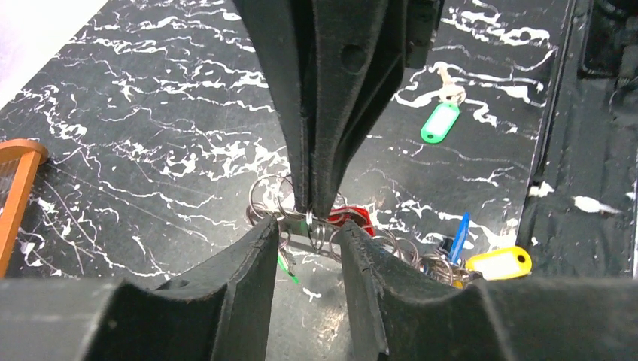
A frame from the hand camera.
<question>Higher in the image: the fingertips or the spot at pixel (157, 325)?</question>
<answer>The fingertips</answer>
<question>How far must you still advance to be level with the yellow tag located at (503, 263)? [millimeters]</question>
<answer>Approximately 25 millimeters</answer>
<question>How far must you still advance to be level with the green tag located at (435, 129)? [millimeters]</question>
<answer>Approximately 153 millimeters</answer>
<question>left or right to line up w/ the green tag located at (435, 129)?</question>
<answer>Right</answer>
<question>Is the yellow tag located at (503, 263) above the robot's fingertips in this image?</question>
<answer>No</answer>
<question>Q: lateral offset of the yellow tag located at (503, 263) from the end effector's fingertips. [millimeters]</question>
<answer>143 millimeters right</answer>
